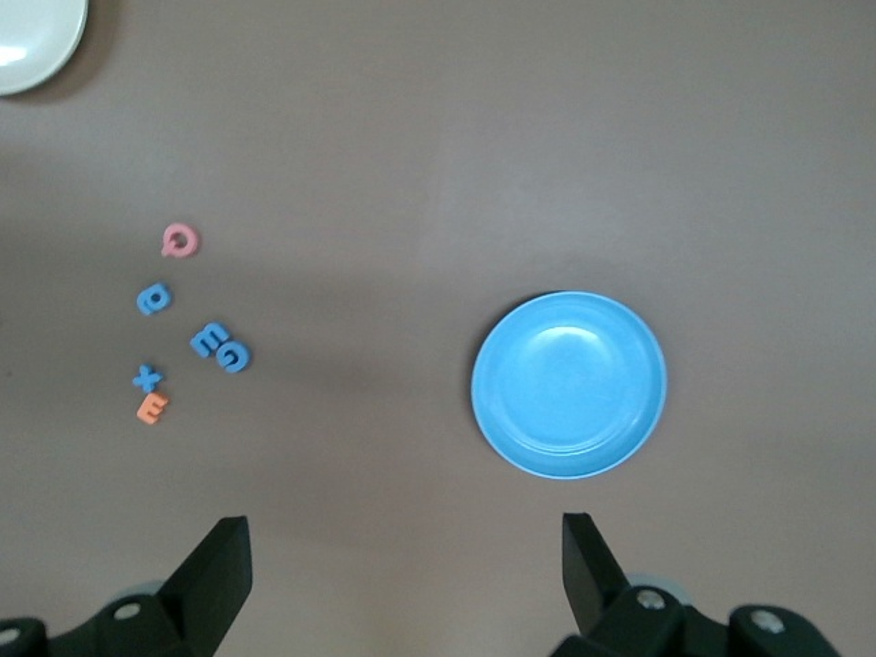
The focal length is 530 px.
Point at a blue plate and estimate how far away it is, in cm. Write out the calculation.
Pixel: (570, 368)
Opposite edges: (472, 385), (665, 385)
Size in the image = 665 - 472 = 193 px
Actual size: about 19.5 cm
Depth = focal length * actual size / size in the image = 530 * 19.5 / 193 = 53.5 cm
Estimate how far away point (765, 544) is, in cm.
58.6
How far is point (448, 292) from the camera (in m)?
0.548
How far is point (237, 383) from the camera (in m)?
0.565
